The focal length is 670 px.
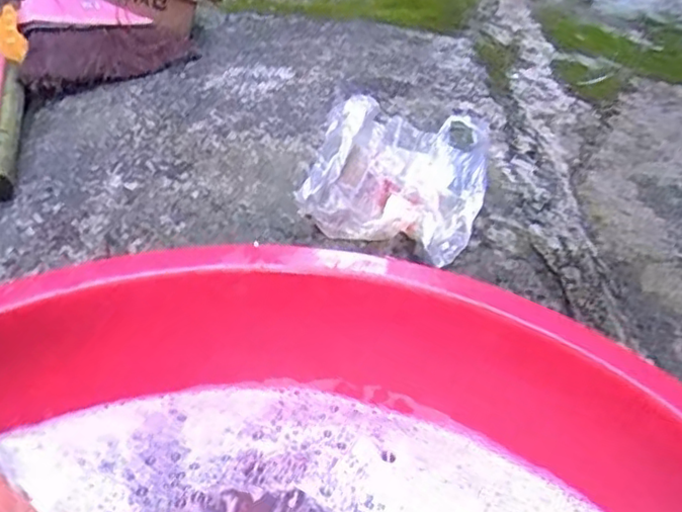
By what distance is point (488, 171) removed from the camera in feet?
3.430

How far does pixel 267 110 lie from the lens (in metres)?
1.144

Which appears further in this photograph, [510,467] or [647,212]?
[647,212]

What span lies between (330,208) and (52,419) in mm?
456

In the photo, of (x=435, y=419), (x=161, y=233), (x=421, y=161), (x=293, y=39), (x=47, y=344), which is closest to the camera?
(x=47, y=344)

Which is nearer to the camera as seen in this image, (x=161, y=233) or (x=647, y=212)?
(x=161, y=233)

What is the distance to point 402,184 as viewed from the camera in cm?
97.9

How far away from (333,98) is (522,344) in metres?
0.767

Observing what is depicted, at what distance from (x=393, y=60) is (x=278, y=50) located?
24.7 cm

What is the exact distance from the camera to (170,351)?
55.5 centimetres

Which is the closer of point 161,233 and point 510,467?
point 510,467

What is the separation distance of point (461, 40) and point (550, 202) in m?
0.624

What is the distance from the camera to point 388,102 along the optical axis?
1.195 meters

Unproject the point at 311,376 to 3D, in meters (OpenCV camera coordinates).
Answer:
(-0.026, 0.105, 0.585)

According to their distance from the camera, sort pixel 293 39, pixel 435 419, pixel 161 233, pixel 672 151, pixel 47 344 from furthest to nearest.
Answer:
pixel 293 39 > pixel 672 151 > pixel 161 233 > pixel 435 419 > pixel 47 344

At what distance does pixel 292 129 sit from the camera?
1.106m

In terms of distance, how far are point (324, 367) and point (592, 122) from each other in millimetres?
940

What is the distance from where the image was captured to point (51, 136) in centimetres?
99.9

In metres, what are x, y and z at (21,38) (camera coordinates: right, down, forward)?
(-0.536, -0.364, 1.130)

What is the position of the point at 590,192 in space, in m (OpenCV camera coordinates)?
(0.420, -0.107, 1.134)

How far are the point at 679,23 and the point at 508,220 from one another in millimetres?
1133

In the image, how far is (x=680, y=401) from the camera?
46.6 centimetres

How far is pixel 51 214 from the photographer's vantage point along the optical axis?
86.3 cm
